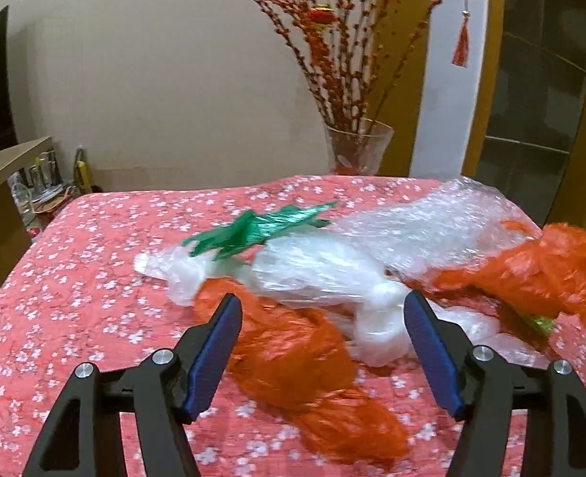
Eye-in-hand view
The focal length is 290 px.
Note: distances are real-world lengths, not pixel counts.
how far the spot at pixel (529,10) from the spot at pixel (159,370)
157.1 centimeters
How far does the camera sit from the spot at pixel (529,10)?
65.6 centimeters
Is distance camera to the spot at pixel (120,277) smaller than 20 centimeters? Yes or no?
no
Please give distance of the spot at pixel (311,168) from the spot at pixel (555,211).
151.2 centimeters
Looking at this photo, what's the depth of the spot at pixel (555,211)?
121.5 centimeters
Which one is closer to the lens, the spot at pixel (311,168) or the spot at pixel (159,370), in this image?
the spot at pixel (159,370)
